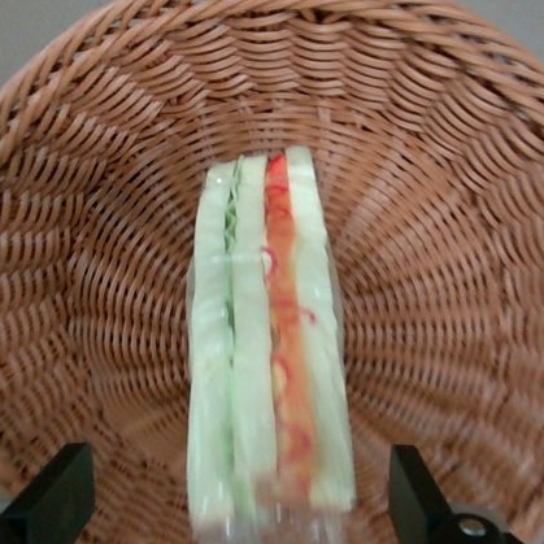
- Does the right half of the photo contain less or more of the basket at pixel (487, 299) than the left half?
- more
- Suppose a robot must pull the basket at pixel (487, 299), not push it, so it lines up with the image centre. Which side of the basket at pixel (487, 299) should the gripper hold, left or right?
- left
